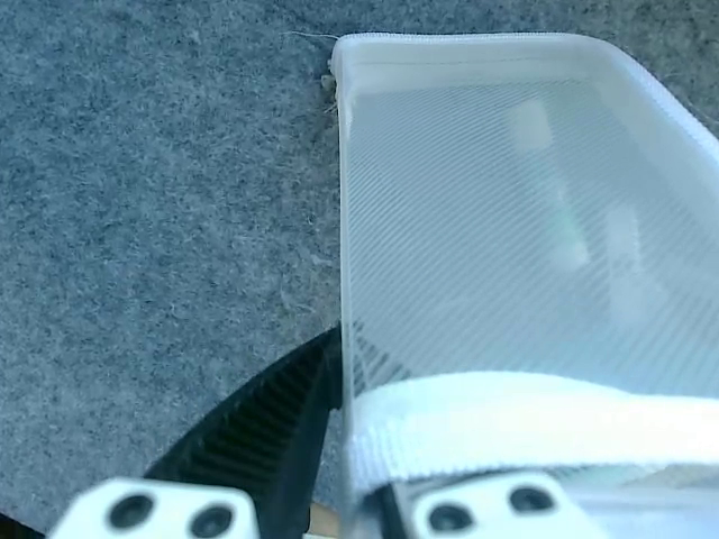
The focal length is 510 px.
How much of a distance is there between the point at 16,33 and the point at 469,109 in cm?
24.5

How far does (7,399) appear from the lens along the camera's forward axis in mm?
297

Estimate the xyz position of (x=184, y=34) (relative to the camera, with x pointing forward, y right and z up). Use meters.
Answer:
(0.273, -0.094, 0.125)

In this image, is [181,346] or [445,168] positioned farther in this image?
[181,346]

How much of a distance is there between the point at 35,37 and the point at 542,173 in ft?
0.894

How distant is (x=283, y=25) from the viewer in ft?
0.882

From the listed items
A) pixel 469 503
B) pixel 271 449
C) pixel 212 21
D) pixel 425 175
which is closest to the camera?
pixel 469 503

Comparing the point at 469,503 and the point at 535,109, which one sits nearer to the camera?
the point at 469,503

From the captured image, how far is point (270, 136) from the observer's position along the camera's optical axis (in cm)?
28.0

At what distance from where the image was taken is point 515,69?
23.6 cm

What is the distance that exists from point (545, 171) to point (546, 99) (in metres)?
0.037

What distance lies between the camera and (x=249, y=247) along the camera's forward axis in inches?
11.33

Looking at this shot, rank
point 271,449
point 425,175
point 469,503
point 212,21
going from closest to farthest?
point 469,503, point 271,449, point 425,175, point 212,21

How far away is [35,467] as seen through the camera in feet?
0.990

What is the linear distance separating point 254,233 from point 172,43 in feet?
0.359

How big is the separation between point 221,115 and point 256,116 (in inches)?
0.75

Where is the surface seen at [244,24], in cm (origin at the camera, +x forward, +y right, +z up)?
(27.0, -6.2, 12.9)

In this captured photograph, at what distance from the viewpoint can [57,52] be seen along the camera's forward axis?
0.901 feet

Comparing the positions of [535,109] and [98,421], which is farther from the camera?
[98,421]

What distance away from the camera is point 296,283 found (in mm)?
290

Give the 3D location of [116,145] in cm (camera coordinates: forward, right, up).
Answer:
(28.1, -13.4, 6.7)

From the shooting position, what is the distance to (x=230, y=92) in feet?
0.909

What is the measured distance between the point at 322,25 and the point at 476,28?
7.8cm
